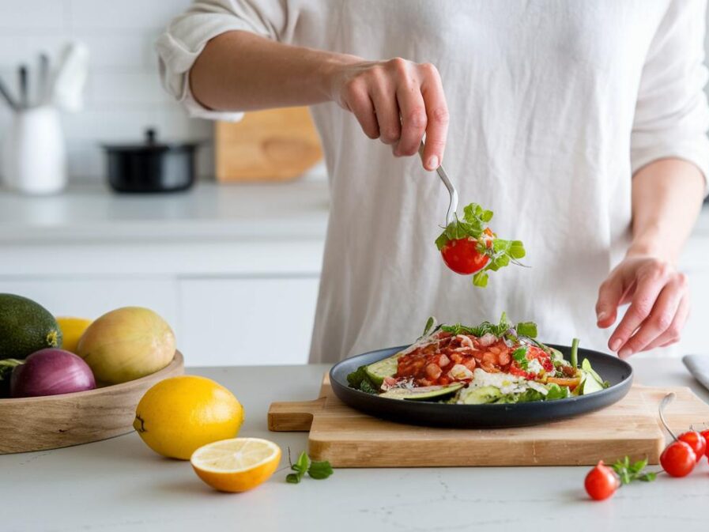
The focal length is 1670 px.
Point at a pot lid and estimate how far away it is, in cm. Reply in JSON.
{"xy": [150, 144], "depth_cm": 273.9}
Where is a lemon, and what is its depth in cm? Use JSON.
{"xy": [186, 416], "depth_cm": 141.5}
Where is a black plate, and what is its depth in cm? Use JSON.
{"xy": [483, 413], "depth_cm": 143.3}
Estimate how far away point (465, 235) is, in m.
1.53
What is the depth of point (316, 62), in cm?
159.2
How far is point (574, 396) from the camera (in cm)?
146.4
